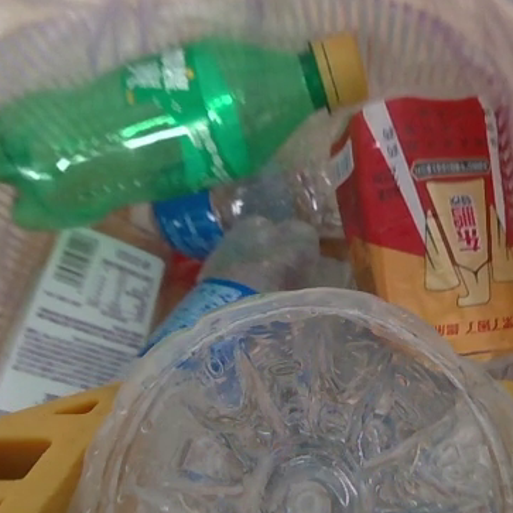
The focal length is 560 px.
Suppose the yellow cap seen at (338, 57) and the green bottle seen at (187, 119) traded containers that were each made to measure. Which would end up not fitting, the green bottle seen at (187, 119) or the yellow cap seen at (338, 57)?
the green bottle
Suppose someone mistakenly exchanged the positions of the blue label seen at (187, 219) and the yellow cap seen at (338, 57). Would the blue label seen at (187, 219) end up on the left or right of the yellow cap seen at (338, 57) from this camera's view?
right
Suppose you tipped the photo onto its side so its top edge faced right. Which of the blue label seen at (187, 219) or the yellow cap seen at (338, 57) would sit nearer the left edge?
the blue label
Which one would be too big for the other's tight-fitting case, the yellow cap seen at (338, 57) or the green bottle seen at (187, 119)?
the green bottle
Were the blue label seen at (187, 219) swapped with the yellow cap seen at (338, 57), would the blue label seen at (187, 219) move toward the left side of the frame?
no
